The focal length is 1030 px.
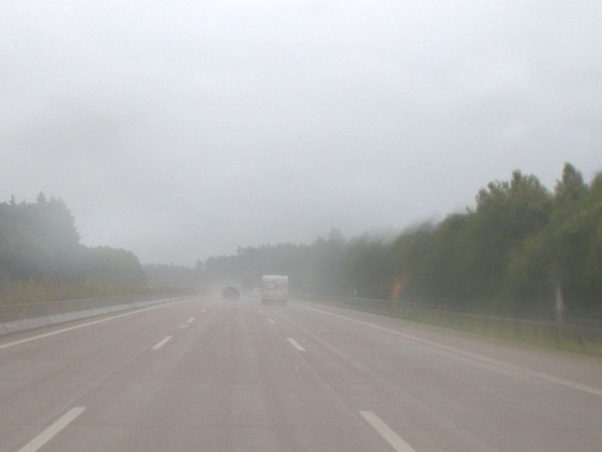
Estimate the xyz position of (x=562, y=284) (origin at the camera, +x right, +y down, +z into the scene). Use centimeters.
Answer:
(721, 154, 2869)

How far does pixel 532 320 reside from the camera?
2907 cm

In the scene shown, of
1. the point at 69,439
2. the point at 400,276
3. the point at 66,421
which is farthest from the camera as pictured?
the point at 400,276

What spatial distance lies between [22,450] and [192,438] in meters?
1.77

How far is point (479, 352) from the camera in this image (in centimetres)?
2333

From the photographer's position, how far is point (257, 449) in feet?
31.0

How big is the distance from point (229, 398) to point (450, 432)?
149 inches

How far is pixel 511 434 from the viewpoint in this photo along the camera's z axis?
1064 centimetres

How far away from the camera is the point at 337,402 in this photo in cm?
1340

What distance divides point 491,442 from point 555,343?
58.6ft

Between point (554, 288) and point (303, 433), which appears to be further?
point (554, 288)

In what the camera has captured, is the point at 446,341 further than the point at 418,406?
Yes

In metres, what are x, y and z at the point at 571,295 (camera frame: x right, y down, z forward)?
(7.50, 1.85, 28.85)

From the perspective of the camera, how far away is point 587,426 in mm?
11232

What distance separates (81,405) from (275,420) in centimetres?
280

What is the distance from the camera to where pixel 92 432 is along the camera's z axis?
1027 cm

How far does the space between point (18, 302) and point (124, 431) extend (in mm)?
23088

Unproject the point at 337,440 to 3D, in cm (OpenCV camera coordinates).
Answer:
(36, 199, 998)

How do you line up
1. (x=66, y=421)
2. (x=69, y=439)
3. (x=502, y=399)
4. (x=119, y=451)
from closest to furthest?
(x=119, y=451), (x=69, y=439), (x=66, y=421), (x=502, y=399)

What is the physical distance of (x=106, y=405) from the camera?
41.2 ft

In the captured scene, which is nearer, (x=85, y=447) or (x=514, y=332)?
(x=85, y=447)

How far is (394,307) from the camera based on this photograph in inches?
2374

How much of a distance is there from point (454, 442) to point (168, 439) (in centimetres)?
278
